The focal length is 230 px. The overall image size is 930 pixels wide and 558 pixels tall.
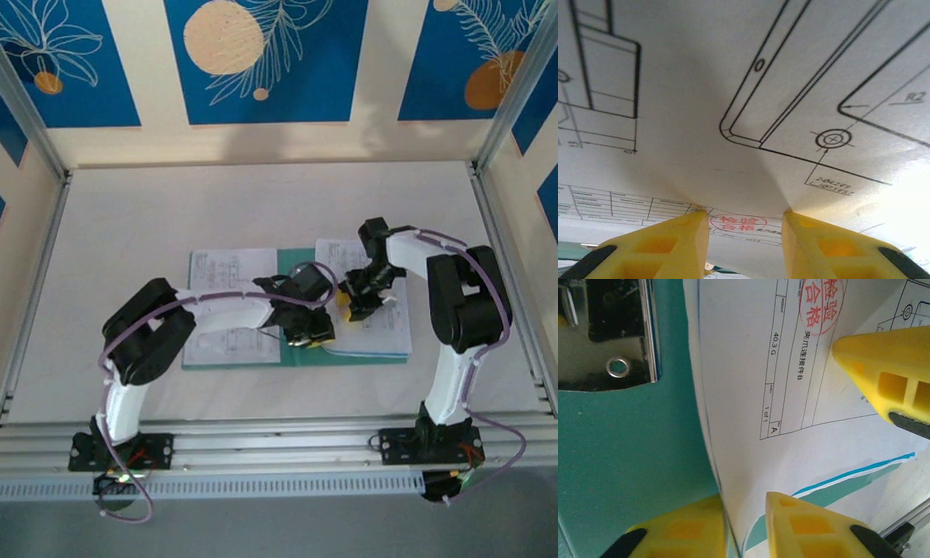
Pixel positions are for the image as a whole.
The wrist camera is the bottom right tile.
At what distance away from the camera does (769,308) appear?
0.253ft

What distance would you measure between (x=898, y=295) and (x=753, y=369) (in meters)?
0.09

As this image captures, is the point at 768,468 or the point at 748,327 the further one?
the point at 768,468

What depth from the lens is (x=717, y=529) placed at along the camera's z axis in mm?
64

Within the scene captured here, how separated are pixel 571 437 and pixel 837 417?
0.12 metres

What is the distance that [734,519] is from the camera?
0.374 feet

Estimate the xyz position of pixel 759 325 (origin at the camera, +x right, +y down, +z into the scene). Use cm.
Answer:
(0.5, -3.2, 7.8)

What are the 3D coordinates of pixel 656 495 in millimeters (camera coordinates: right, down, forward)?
(-34, 30, 87)

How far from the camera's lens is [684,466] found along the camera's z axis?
8.8 centimetres

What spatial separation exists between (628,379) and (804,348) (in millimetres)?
66

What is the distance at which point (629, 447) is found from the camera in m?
0.07

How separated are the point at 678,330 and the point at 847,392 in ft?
0.30

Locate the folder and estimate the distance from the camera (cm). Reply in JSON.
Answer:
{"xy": [738, 395], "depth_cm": 8.7}

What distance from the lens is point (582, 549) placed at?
81 millimetres

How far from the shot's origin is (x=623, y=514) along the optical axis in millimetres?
83

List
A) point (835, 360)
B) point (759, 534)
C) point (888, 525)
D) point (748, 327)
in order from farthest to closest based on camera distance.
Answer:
point (888, 525), point (759, 534), point (835, 360), point (748, 327)

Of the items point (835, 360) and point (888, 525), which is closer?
point (835, 360)

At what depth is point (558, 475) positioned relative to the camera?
67 millimetres
